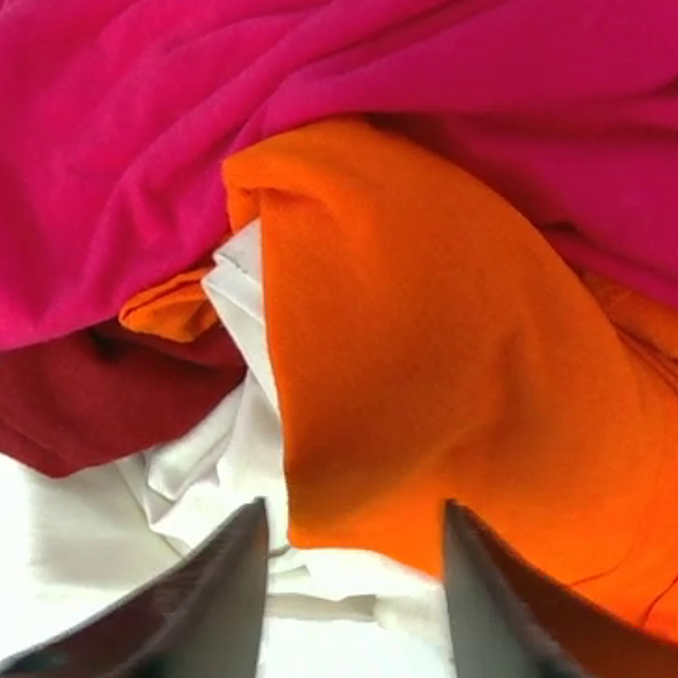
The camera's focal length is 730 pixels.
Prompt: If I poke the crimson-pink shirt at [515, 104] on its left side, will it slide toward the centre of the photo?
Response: no

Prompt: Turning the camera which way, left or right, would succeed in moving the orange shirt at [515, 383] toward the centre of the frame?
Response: right

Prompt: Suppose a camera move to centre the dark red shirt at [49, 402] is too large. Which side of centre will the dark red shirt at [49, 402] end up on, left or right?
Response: right

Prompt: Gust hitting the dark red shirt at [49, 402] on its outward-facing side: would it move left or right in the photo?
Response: right

